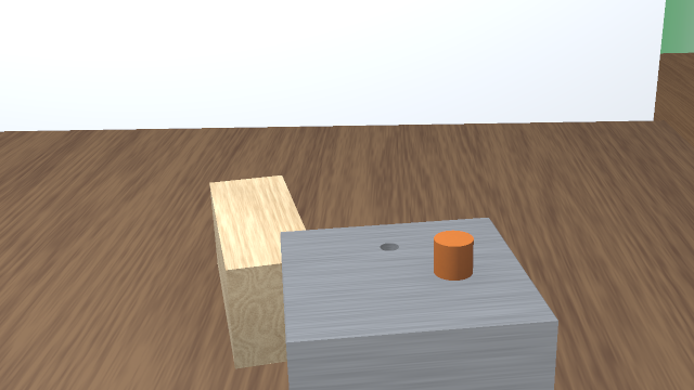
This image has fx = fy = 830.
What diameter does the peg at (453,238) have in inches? approximately 0.5 in
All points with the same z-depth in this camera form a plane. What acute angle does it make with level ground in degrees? approximately 69°
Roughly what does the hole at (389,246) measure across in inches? approximately 0.3 in
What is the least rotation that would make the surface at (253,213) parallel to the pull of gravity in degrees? approximately 90°
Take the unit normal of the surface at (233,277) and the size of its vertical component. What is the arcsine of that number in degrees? approximately 0°
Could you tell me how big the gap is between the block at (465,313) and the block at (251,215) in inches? approximately 1.2 in
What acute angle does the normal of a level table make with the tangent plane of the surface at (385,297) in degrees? approximately 90°
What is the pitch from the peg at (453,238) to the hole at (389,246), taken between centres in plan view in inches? approximately 1.2 in
